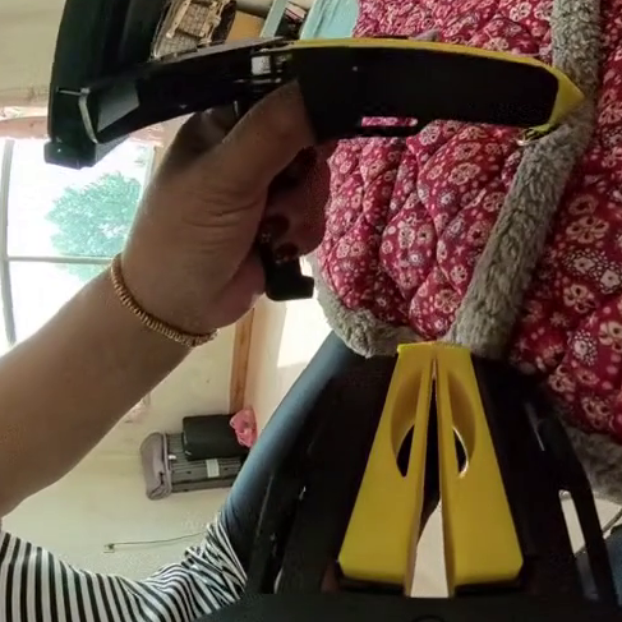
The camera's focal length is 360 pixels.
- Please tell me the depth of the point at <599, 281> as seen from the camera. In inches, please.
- around 4.7in
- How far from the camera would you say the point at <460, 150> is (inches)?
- around 7.9in
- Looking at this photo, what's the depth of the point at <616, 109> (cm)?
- around 12.1cm
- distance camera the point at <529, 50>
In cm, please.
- around 16.7cm
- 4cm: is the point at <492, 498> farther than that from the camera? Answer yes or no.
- yes
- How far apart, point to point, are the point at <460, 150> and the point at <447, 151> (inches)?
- around 0.5in
